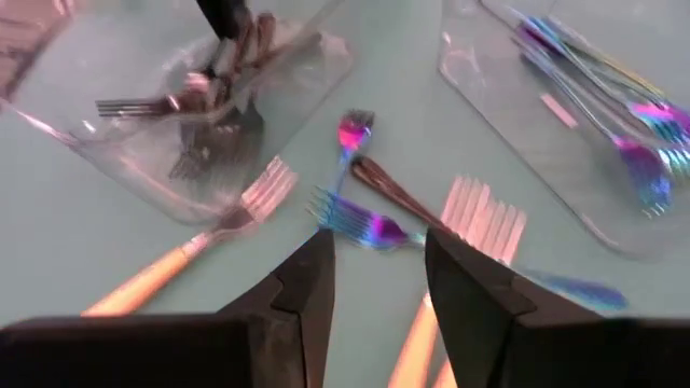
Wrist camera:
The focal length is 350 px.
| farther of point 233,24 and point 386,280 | point 233,24 |
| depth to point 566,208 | 24.6 cm |
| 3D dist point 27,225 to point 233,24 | 21.6 cm |
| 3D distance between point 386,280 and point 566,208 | 14.0 cm |
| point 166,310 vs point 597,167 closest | point 166,310 |
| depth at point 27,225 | 25.4 cm |
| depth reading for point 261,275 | 22.8 cm |
